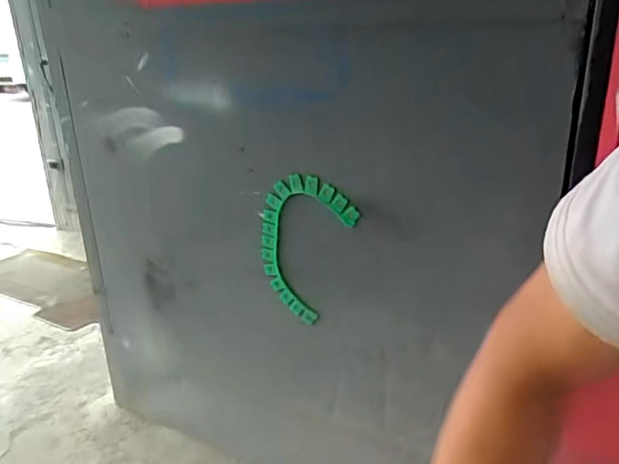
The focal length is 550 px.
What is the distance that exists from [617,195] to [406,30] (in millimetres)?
788

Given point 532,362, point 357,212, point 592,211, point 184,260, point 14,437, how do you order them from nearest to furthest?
point 592,211 < point 532,362 < point 357,212 < point 184,260 < point 14,437

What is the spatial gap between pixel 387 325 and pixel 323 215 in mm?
309

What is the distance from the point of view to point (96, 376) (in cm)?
203.8

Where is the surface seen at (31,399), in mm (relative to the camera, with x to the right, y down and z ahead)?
(-957, 577, 1888)

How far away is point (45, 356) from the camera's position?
220.2 centimetres

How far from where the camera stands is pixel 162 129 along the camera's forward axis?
135.4 centimetres

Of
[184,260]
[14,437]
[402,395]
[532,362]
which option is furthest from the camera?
[14,437]

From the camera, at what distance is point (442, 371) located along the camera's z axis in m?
1.309

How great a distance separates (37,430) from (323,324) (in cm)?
110.5

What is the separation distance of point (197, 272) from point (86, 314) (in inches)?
48.45

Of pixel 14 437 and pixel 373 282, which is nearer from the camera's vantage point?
pixel 373 282

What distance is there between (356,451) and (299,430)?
185 mm

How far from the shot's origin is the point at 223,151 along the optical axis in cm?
130.5

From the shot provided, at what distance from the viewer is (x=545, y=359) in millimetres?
361

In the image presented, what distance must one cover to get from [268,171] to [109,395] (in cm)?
110.6

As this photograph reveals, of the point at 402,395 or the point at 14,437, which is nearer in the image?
the point at 402,395

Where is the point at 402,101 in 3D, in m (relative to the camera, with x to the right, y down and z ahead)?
(0.194, -0.271, 1.149)

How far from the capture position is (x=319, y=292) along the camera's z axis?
1.316 meters

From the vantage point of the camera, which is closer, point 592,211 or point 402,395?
point 592,211

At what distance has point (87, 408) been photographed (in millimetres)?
1891

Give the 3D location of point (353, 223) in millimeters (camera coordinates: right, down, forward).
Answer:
(97, -20, 1208)

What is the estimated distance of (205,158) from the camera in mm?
1344
